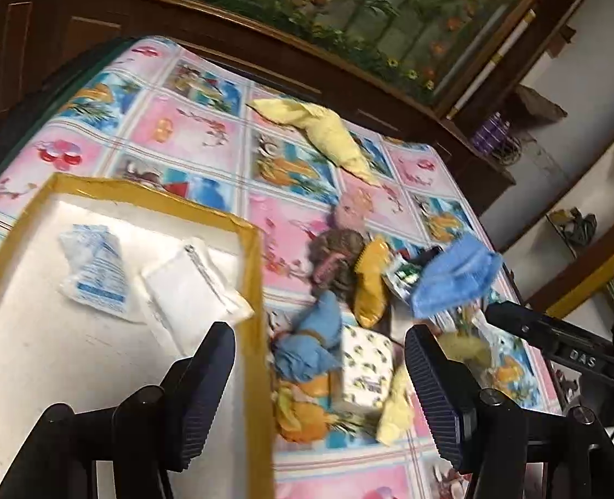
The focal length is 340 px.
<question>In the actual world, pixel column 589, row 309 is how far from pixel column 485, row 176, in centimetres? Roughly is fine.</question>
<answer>85 centimetres</answer>
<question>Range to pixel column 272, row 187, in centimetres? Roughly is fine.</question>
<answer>39 centimetres</answer>
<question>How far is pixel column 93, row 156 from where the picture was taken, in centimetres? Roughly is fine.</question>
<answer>28 centimetres</answer>
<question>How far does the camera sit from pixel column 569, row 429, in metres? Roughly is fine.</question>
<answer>0.06 metres</answer>
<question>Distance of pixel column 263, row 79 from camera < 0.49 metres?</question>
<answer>nope</answer>
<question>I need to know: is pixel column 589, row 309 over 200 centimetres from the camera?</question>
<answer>nope</answer>
